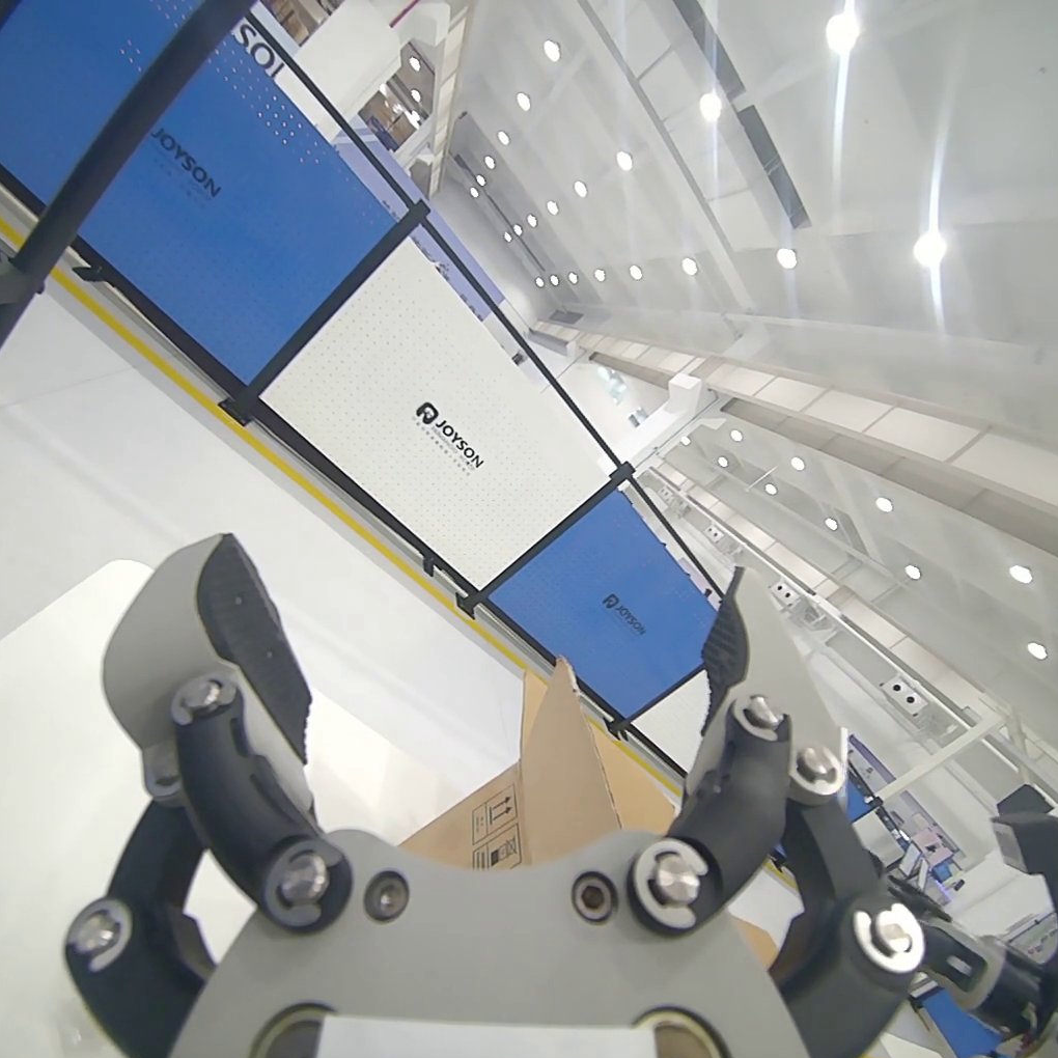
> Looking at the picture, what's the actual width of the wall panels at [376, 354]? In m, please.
Maybe 0.906 m.
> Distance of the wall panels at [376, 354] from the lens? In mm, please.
Roughly 2095 mm.
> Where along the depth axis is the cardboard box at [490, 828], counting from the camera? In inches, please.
About 15.6 in from the camera.
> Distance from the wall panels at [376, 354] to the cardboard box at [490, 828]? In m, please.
Around 2.062 m.
